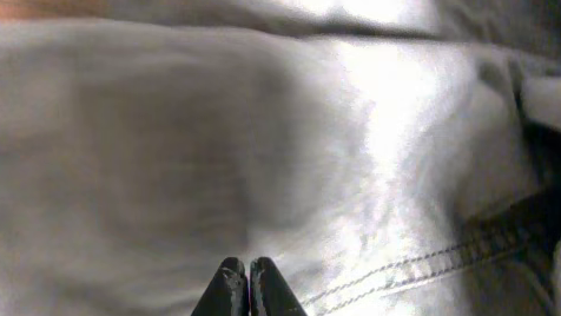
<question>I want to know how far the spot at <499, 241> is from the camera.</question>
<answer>20.9 cm.</answer>
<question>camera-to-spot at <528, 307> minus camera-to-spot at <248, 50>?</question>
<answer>7.0 cm.</answer>
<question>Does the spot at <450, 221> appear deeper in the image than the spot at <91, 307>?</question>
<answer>Yes.</answer>
